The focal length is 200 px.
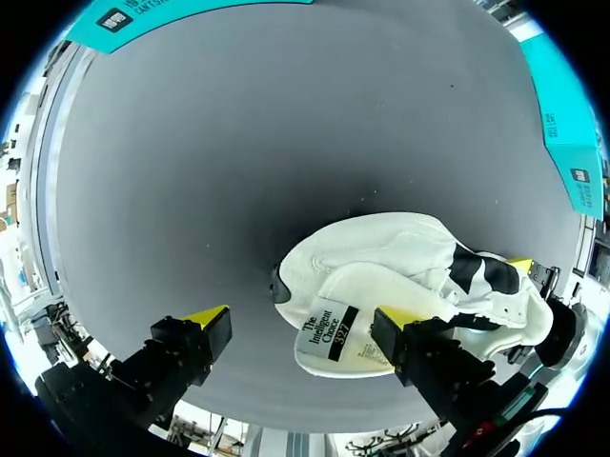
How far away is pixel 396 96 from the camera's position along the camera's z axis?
131 millimetres

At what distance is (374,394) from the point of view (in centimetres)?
21.8

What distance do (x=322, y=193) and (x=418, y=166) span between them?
3.48 inches

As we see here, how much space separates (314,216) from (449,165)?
137mm

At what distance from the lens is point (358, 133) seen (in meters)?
0.14

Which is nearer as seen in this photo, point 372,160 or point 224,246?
point 372,160

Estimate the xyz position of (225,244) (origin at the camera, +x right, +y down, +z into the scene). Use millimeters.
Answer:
(-68, 10, 167)

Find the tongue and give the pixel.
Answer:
(329, 334)

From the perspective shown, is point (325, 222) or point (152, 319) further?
point (152, 319)

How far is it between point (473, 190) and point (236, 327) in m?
0.28

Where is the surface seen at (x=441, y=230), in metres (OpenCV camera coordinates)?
(0.118, -0.002, 0.143)

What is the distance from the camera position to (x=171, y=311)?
190 mm

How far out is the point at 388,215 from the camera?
0.14m

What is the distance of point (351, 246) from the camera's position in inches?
5.23

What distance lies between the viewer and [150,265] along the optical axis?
0.18 m

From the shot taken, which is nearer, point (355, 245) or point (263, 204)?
point (355, 245)

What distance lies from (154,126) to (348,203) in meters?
0.20

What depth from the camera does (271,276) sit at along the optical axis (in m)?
0.17
